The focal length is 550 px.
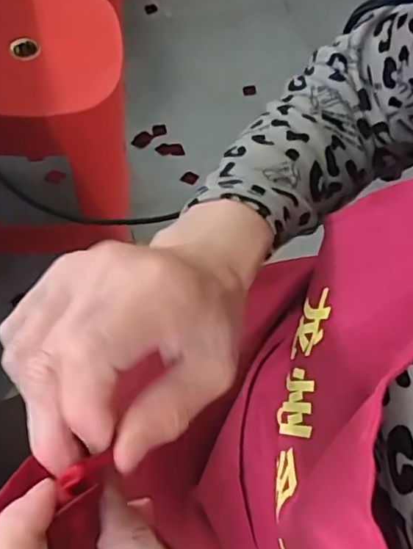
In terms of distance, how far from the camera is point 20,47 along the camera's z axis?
80.8 cm

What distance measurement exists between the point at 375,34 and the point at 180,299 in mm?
225

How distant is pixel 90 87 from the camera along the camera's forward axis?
0.775 meters

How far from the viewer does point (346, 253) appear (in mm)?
281

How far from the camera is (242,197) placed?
0.287m

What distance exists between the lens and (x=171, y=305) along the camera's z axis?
0.187m

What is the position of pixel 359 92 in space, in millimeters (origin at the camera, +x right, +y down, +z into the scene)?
(82, -101, 339)

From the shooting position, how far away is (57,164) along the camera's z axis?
124.8 centimetres

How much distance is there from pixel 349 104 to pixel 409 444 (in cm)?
20.4

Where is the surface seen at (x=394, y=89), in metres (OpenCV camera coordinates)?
(0.095, -0.095, 0.320)

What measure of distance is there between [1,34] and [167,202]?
1.990 ft

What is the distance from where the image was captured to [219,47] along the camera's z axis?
5.596 feet

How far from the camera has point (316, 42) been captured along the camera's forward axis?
69.55 inches

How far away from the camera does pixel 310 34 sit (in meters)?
1.745

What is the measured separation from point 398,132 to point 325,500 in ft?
0.690

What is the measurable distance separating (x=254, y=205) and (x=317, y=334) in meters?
0.070

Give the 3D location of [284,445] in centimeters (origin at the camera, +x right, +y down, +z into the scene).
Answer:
(3.7, 8.7, 28.1)
